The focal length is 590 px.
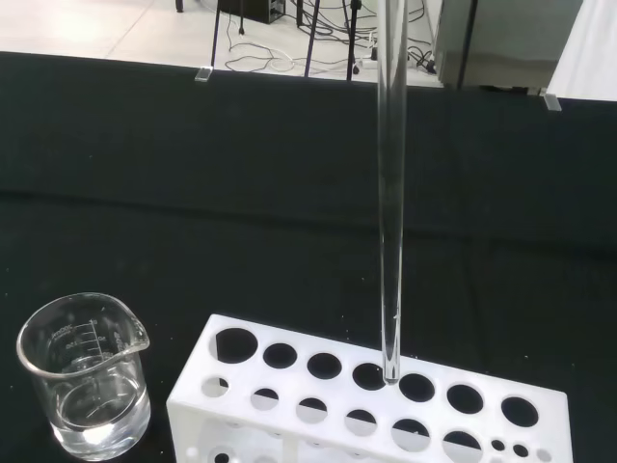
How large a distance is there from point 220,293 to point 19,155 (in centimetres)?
32.0

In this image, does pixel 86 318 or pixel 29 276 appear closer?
pixel 86 318

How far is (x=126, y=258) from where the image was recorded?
21.70 inches

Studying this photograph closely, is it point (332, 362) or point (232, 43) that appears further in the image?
point (232, 43)

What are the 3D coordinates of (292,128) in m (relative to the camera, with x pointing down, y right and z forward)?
(-0.131, -0.024, 0.744)

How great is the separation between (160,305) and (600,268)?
0.41m

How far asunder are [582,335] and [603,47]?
41.48 inches

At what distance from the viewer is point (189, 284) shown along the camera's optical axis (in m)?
0.53

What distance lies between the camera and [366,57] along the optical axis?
2.55 metres

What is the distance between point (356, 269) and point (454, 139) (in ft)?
0.91

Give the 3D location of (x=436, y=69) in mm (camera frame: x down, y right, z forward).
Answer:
(-702, 539, 2554)

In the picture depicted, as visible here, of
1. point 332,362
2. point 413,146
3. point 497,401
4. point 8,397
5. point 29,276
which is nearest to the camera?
point 497,401

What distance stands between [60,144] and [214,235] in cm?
24.9

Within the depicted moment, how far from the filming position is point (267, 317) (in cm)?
50.5

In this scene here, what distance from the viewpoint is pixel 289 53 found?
263.5cm

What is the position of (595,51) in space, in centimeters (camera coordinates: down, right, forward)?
(-41.4, 64.9, 136.0)

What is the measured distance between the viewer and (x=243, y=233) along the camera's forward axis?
58.6 centimetres

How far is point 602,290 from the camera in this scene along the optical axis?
55.1 cm

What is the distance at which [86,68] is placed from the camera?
84.1 cm

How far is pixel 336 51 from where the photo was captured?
265.5 cm

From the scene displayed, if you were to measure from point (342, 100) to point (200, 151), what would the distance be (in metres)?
0.22

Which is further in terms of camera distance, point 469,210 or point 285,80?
point 285,80

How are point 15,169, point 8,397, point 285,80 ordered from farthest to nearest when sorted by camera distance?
1. point 285,80
2. point 15,169
3. point 8,397
